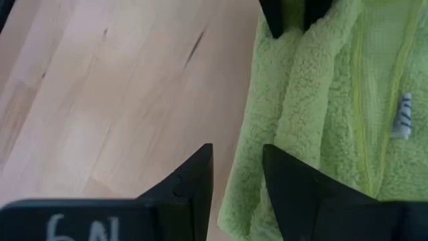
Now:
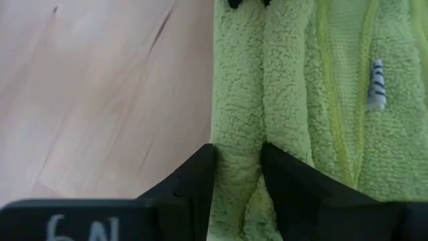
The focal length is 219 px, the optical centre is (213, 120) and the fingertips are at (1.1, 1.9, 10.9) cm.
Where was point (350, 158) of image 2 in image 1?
[371, 179]
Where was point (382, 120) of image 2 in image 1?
[405, 148]
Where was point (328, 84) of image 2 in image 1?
[356, 109]
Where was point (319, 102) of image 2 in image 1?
[347, 124]
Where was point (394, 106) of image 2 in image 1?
[418, 137]
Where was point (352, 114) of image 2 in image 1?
[376, 139]
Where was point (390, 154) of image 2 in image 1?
[409, 181]
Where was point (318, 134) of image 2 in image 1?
[343, 154]
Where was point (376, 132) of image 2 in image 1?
[398, 159]
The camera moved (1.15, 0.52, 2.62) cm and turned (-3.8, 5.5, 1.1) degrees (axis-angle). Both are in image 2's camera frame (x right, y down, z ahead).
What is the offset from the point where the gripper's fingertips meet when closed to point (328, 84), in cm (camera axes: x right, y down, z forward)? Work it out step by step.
In image 1: (356, 109)
Lens distortion: small
Without the rotation = (356, 109) rotated by (3.8, -5.5, -1.1) degrees = (328, 93)
Disparity in y = 93 - 84 = 9 px, too small to triangulate
Depth by eye: about 11.0 cm
Right of the camera = (x - centre x) * depth / focal length = (328 - 213) * 11.0 / 219 = 5.8 cm
Down from the camera = (y - centre y) * depth / focal length = (84 - 120) * 11.0 / 219 = -1.8 cm
From the fingertips = (right, down, depth) - fingertips = (5.8, -1.8, 11.0) - (1.1, 1.9, 10.9) = (4.7, -3.7, 0.1) cm
If I closed now, would that point be between the fingertips? no
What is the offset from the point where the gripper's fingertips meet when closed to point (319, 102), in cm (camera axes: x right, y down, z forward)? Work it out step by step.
In image 1: (347, 124)
Lens distortion: small
Without the rotation = (347, 124) rotated by (3.8, -5.5, -1.1) degrees = (320, 107)
Disparity in y = 107 - 102 = 5 px, too small to triangulate
Depth by eye: about 10.8 cm
Right of the camera = (x - centre x) * depth / focal length = (319 - 213) * 10.8 / 219 = 5.2 cm
Down from the camera = (y - centre y) * depth / focal length = (102 - 120) * 10.8 / 219 = -0.9 cm
From the fingertips = (right, down, depth) - fingertips = (5.2, -0.9, 10.8) - (1.1, 1.9, 10.9) = (4.1, -2.8, -0.1) cm
If I closed now, would that point be between the fingertips? no
